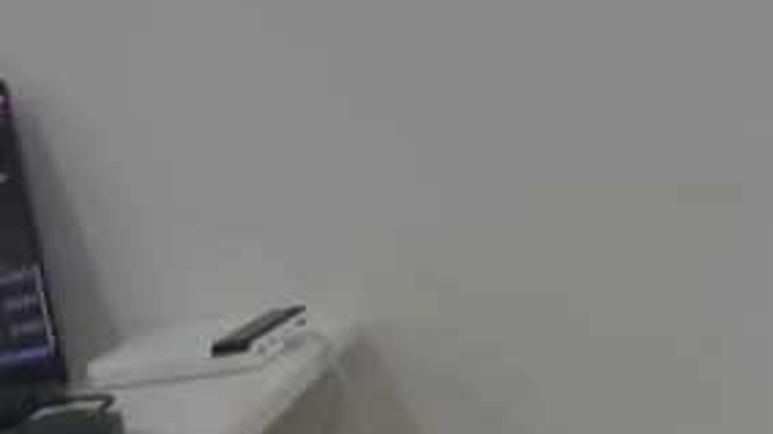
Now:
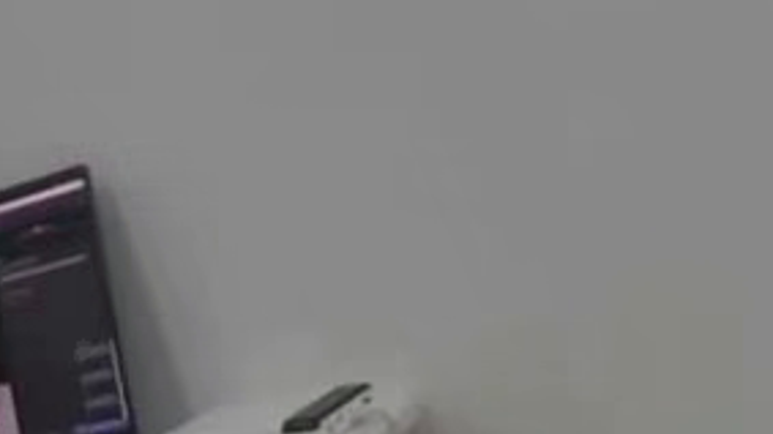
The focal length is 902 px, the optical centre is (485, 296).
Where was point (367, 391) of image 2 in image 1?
[301, 314]
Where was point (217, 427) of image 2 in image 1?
[146, 352]
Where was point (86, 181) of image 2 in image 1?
[4, 97]
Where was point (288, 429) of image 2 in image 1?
[217, 352]
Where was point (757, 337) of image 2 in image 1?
[696, 255]
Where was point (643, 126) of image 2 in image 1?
[582, 38]
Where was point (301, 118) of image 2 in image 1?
[230, 30]
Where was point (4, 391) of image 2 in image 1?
out of view
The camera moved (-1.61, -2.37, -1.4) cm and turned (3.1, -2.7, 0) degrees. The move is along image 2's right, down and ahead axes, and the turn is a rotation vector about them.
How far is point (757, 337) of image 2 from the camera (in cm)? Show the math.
Same point in image 1: (696, 255)
Lens distortion: small
Without the rotation = (696, 255) rotated by (-3.1, 2.7, 0) degrees = (741, 304)
Parallax in y = 304 − 337 = -33 px
Pixels from centre = 304 − 296 = 8 px
Depth = (focal length × move down − pixels from centre × move ahead) ÷ parallax = (902 × (-2.37) − 8 × (-1.4)) ÷ (-33) = (-2137.74 − (-11.2)) ÷ (-33) = -2126.54 ÷ (-33) = 64.4 cm
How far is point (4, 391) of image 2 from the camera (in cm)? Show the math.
Same point in image 1: out of view, so can't triangulate
Estimated depth ≈ 80.6 cm
